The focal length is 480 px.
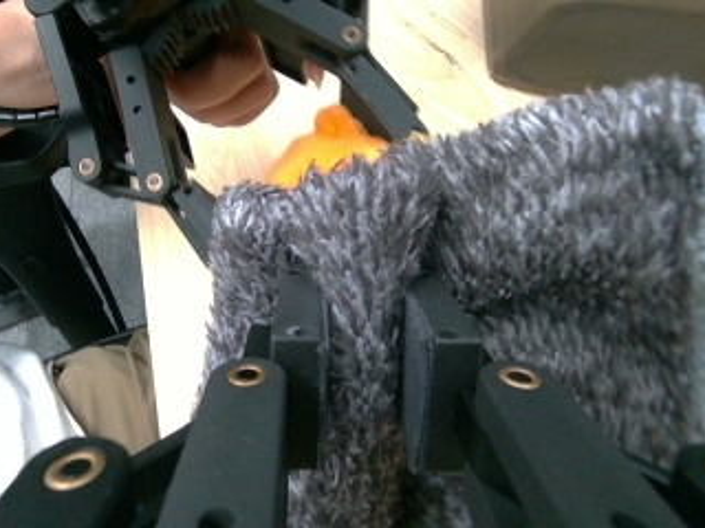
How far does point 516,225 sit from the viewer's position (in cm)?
8.6

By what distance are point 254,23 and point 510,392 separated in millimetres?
143

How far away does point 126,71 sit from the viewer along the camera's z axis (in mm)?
146

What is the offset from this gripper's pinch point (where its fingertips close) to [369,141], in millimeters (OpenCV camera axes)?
(6, -43, 31)

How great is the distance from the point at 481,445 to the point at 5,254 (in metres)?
0.488

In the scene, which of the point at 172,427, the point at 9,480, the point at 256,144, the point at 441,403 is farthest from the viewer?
the point at 256,144

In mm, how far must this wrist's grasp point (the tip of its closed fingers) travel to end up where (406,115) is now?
59

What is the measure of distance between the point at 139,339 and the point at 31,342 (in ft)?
3.323

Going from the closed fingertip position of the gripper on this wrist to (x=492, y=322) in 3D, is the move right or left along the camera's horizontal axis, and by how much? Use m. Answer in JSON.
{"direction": "right", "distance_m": 0.029}

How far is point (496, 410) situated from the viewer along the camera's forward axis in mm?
64

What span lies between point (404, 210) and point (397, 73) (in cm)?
32.6

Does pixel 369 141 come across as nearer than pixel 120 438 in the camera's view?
Yes

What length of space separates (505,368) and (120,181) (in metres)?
0.131

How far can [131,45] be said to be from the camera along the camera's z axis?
0.150m

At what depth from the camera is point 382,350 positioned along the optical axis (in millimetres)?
82

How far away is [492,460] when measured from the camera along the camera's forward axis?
0.065 m

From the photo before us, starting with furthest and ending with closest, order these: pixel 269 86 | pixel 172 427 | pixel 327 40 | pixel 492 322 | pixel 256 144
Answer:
pixel 256 144
pixel 172 427
pixel 269 86
pixel 327 40
pixel 492 322

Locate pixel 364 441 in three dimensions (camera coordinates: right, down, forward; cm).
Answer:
(0.2, 3.1, 8.4)

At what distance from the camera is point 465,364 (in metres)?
0.072

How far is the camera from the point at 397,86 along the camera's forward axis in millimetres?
142

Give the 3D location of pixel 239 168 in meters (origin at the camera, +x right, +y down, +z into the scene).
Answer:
(-0.083, -0.070, 0.341)

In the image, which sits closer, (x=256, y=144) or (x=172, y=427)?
(x=172, y=427)

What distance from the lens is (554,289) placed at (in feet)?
0.302

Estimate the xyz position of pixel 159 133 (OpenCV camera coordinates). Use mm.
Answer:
(-60, -41, 143)

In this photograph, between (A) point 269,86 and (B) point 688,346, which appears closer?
(B) point 688,346

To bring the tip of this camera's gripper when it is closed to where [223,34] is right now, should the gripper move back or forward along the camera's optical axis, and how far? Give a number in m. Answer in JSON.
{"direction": "forward", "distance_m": 0.056}

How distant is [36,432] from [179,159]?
24.9cm
